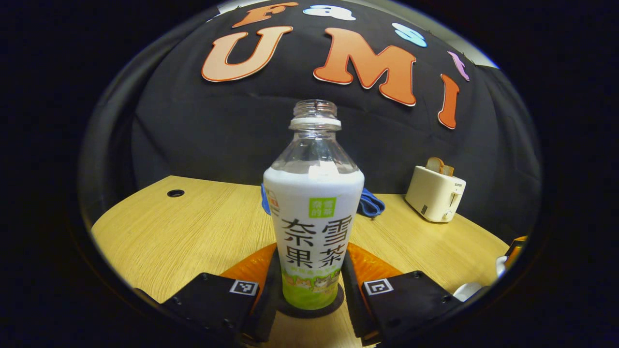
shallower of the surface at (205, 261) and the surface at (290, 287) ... The surface at (290, 287)
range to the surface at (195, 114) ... 38.7cm
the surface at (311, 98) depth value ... 41.2cm
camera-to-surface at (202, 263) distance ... 18.4cm
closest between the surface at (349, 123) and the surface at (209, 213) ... The surface at (209, 213)
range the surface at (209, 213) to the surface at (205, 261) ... 17.2cm
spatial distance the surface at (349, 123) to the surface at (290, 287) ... 49.5cm
